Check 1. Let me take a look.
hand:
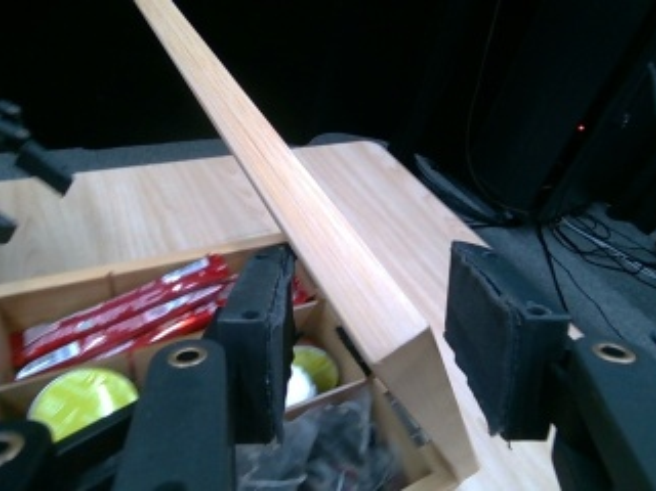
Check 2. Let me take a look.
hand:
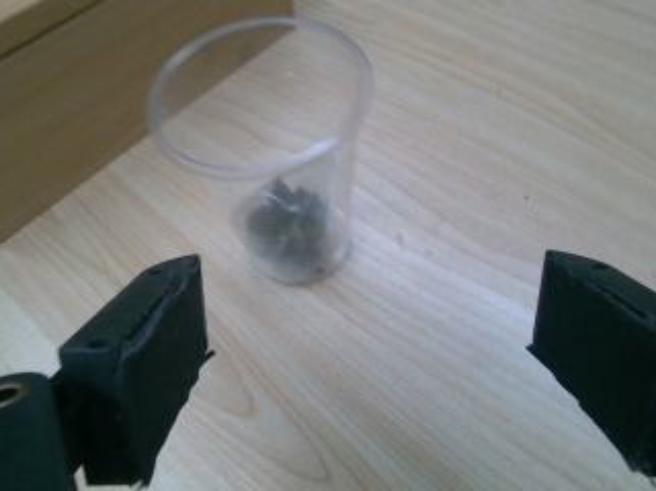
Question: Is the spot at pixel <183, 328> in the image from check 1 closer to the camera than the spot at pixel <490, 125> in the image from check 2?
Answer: No

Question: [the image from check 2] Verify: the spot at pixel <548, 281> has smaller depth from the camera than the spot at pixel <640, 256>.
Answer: Yes

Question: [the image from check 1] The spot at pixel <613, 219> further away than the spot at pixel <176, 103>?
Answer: Yes

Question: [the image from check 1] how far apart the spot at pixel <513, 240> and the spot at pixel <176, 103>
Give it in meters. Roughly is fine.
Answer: 1.3 metres

